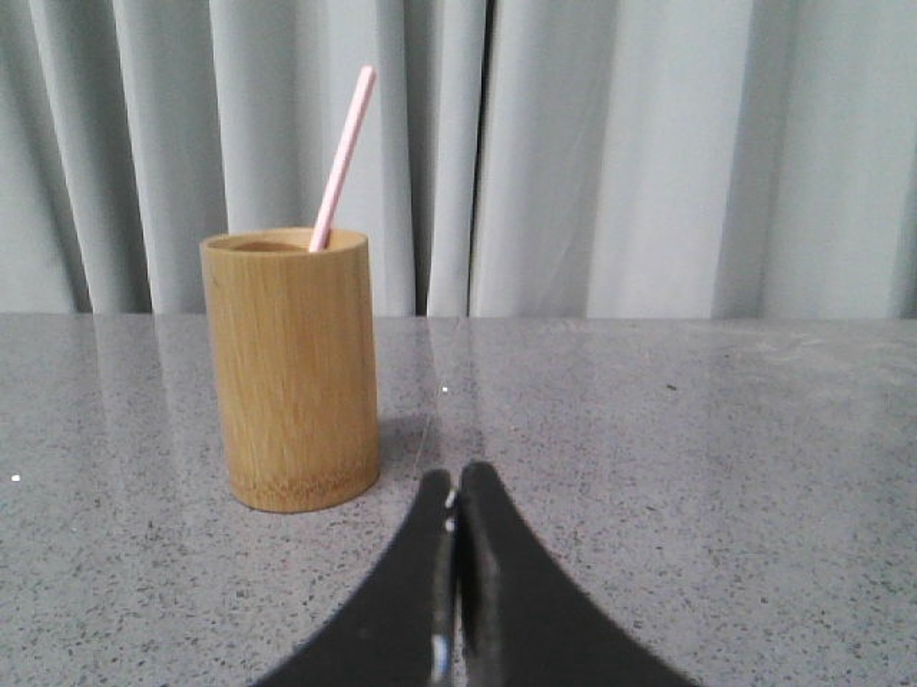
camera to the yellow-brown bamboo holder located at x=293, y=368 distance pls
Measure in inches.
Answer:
~12.9 inches
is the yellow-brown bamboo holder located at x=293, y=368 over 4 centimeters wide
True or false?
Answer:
true
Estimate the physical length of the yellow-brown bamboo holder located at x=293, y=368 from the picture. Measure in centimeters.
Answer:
~15.0 centimeters
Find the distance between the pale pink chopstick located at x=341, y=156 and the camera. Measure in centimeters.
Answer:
~38.7 centimeters
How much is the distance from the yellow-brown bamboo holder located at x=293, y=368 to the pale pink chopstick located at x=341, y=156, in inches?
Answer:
~5.1 inches
